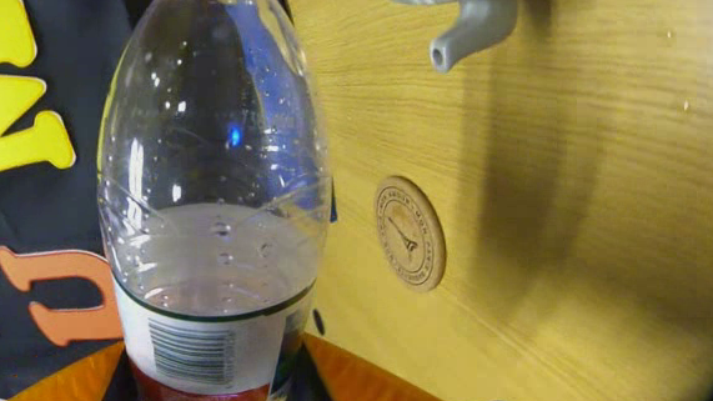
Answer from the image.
distance from camera to the surface at (44,193) (cm): 51.9
measured depth of the surface at (60,100) (cm): 46.6
far object the surface at (80,181) vs the surface at (255,390): surface at (80,181)
the surface at (44,193) to the surface at (287,252) straight line (cm): 66.0
the surface at (136,290) distance to camera (cm): 8.0
